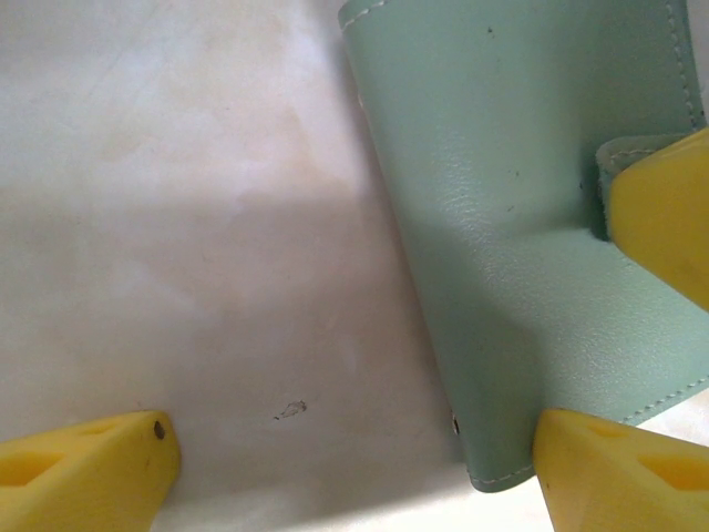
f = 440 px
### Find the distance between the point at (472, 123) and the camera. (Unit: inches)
3.2 inches

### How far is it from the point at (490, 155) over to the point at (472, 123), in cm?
0.7 centimeters

